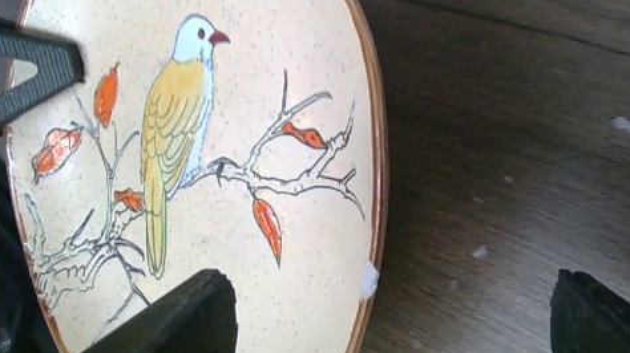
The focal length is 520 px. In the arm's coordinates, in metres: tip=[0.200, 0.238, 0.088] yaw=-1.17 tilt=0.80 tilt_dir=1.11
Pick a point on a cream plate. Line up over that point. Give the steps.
Cream plate: at (218, 142)
Spot straight below the gripper: (535, 257)
Gap right in the image: about -0.090 m
Gap up in the image: about 0.036 m
Image right, in the arm's axes = (cos(yaw), sin(yaw)) = (cos(-1.17), sin(-1.17)) = (0.390, -0.921)
Image up, in the arm's axes = (-sin(yaw), cos(yaw)) = (0.921, 0.390)
Move = gap right * image right + gap up * image up = -0.090 * (0.390, -0.921) + 0.036 * (0.921, 0.390) = (-0.002, 0.097) m
Target = tip + move = (0.200, 0.238) + (-0.002, 0.097) = (0.198, 0.335) m
Length of the move = sqrt((-0.002)^2 + 0.097^2) = 0.097 m
Lined up before the move (within 0.02 m)? 0.097 >= 0.02, so no
